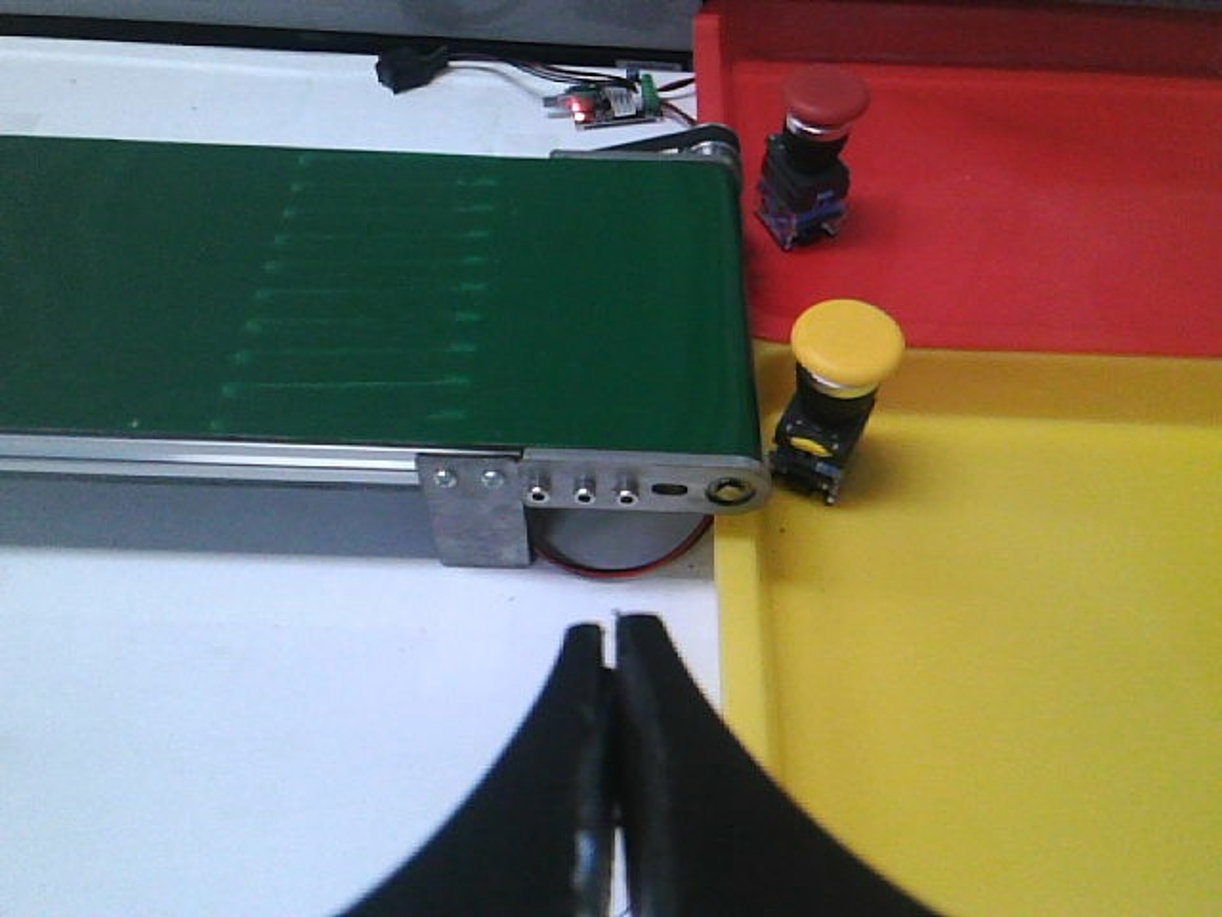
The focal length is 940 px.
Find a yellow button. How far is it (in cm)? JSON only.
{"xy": [846, 342], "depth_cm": 31.7}
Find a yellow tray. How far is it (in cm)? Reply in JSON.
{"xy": [974, 648], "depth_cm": 33.4}
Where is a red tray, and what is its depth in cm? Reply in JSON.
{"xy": [1033, 153], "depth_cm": 49.6}
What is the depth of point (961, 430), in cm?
39.1
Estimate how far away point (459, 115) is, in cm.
52.0
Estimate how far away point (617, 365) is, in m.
0.32
